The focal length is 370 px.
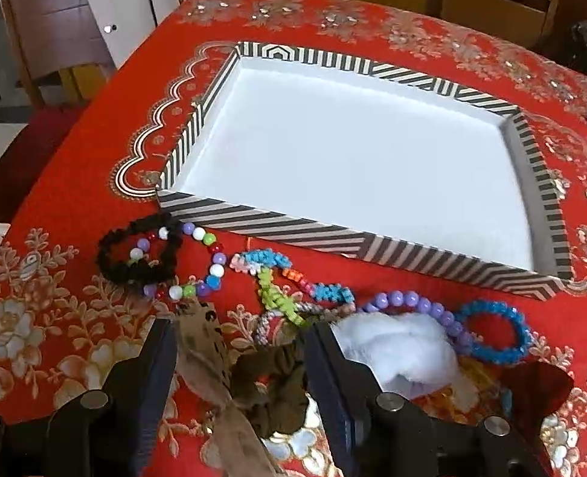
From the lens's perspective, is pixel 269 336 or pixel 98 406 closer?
pixel 98 406

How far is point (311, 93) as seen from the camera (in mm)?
373

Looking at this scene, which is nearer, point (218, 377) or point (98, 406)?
point (98, 406)

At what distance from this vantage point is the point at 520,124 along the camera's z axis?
34.9 centimetres

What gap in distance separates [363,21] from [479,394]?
534 millimetres

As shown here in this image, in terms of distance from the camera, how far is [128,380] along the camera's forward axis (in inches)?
3.18

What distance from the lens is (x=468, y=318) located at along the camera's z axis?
0.251m

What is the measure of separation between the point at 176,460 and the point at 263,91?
1.123ft

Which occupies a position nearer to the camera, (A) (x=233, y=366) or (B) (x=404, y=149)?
(A) (x=233, y=366)

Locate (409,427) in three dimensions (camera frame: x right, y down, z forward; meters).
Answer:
(0.026, 0.040, 0.070)

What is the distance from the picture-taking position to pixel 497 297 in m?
0.263

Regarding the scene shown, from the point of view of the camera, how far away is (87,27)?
2.332 feet

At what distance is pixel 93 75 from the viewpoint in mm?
1146

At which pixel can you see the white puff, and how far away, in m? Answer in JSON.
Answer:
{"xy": [401, 350], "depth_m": 0.178}

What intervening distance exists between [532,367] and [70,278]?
34.9cm

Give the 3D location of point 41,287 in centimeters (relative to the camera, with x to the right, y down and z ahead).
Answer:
(-18.6, 3.7, 23.1)

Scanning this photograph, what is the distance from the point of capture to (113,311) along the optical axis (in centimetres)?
22.8

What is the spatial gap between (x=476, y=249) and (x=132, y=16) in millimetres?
861
